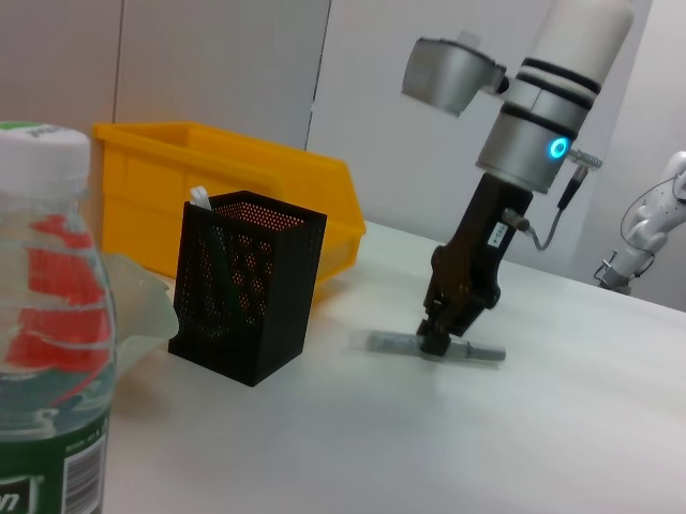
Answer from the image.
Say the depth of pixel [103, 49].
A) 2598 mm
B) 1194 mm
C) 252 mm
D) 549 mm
D
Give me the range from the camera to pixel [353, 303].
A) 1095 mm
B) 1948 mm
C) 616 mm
C
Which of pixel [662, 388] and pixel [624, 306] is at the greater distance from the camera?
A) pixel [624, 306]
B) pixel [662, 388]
A
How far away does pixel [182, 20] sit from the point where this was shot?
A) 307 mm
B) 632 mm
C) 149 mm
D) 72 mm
B
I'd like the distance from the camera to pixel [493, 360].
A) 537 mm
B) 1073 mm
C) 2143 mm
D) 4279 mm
A
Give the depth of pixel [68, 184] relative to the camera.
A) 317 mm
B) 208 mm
B
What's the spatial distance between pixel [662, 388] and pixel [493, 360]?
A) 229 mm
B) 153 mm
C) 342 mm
B
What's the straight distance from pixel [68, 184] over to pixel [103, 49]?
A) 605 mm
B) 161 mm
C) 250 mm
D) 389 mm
D
